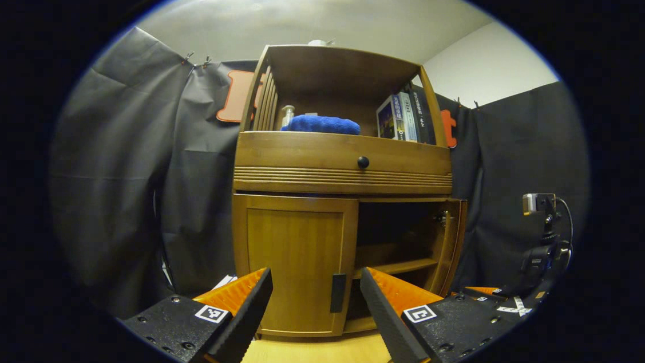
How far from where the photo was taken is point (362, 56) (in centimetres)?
48.2

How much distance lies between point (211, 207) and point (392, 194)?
663 mm

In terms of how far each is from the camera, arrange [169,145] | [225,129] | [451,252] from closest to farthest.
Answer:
[451,252] → [169,145] → [225,129]

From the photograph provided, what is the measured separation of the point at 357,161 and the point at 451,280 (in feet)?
1.468

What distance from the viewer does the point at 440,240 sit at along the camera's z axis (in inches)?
15.85

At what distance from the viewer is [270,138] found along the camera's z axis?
0.367m

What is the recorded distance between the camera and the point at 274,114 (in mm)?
707

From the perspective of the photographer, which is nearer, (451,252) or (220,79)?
(451,252)

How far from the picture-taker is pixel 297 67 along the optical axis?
554mm

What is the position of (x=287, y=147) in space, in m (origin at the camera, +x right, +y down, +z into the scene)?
(-0.073, -0.080, 0.368)

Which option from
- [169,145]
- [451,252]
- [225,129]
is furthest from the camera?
[225,129]

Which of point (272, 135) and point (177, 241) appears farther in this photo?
point (177, 241)

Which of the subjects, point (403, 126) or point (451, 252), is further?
point (403, 126)

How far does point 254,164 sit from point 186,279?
679 mm

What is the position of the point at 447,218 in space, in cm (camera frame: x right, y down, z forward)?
(32.6, 10.7, 39.0)

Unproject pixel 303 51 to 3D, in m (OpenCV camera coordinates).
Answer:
(-0.061, -0.496, 0.465)

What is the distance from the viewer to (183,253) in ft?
1.688

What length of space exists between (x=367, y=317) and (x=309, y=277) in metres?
0.327

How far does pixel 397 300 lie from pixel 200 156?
0.783 metres

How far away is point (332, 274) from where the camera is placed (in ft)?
1.159

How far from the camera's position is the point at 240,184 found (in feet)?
1.145

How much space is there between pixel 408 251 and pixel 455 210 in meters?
0.251

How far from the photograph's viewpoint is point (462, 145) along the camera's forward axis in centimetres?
83.1
